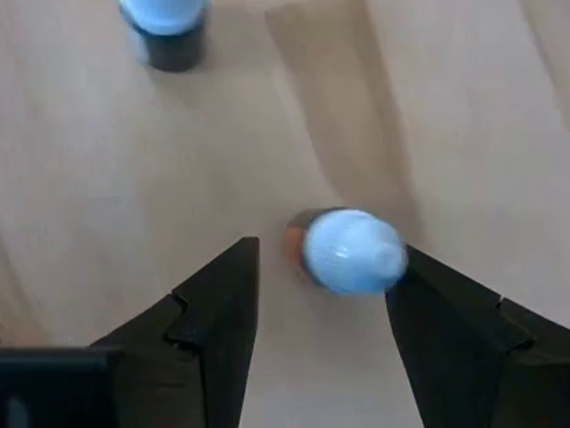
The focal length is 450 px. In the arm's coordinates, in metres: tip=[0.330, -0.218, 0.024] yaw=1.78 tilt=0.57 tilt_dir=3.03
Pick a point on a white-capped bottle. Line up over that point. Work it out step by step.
White-capped bottle: pixel (352, 250)
Going straight down, the gripper lands at: (330, 263)
Gap right in the picture ~ -0.005 m, after correcting for the viewing angle (in raw pixels, the point is right of the landing spot)
Gap up in the picture ~ 0.002 m
Picture right, in the arm's axes = (cos(yaw), sin(yaw)) = (cos(1.78), sin(1.78)) = (-0.208, 0.978)
Picture up, in the arm's axes = (-sin(yaw), cos(yaw)) = (-0.978, -0.208)
Move = gap right * picture right + gap up * picture up = -0.005 * (-0.208, 0.978) + 0.002 * (-0.978, -0.208) = (-0.001, -0.005) m
Target = tip + move = (0.330, -0.218) + (-0.001, -0.005) = (0.329, -0.223) m
Distance to move = sqrt((-0.001)**2 + (-0.005)**2) = 0.005 m
Already lined up (within 0.02 m)? 0.005 < 0.02, so yes
